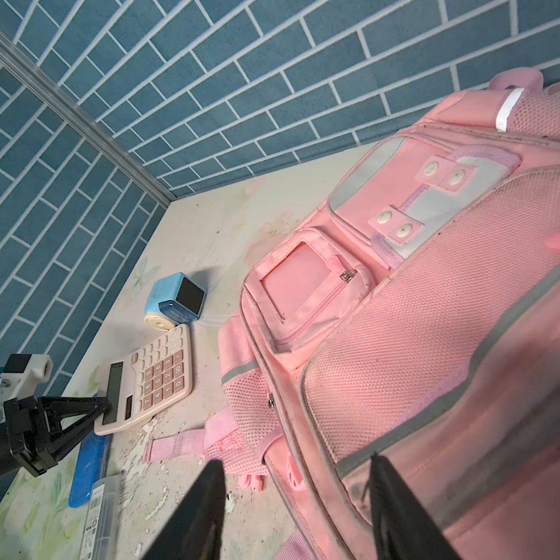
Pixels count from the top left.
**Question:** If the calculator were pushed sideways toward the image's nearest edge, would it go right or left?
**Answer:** left

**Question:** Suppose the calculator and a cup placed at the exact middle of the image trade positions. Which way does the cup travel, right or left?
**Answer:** left

